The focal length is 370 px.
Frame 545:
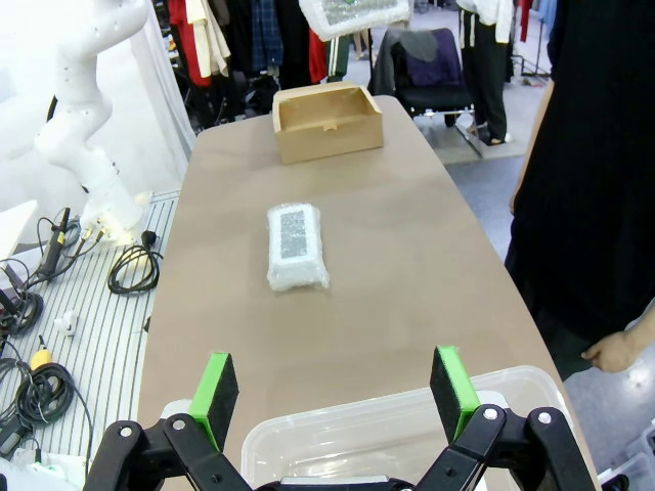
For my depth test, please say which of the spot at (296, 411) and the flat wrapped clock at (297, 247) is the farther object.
The flat wrapped clock at (297, 247).
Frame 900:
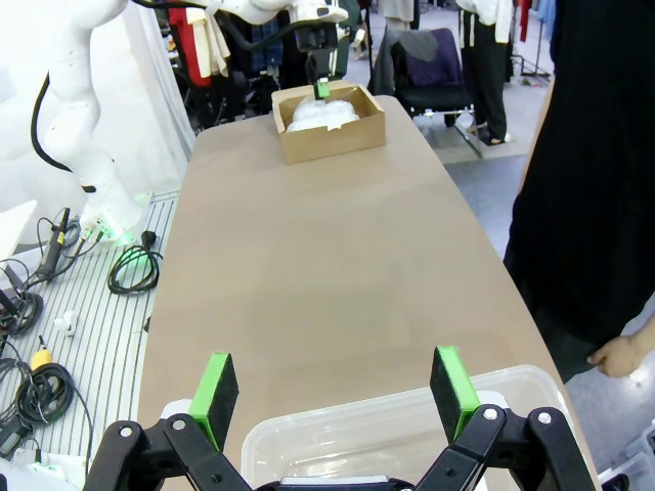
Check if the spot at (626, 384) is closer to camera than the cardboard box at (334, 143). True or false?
false
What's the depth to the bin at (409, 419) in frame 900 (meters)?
It's 0.374 metres away.
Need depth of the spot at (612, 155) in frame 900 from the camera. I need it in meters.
It's 0.414 metres away.
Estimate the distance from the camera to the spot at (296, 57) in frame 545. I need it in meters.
Depth: 1.747 metres.
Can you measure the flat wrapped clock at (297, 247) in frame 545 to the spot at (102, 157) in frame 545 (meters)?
About 0.643 metres, straight-line.
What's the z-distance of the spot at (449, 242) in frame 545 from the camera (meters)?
The depth is 0.616 metres.
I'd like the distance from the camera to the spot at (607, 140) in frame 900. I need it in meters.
About 0.415 metres.
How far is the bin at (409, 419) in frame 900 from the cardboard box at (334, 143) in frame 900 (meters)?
I'd say 0.626 metres.
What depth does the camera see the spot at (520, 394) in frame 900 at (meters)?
0.355 metres.
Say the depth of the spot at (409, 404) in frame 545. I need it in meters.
0.349 metres.
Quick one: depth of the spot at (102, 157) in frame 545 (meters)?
Roughly 0.829 metres.
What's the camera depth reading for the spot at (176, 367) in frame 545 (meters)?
Approximately 0.511 metres.
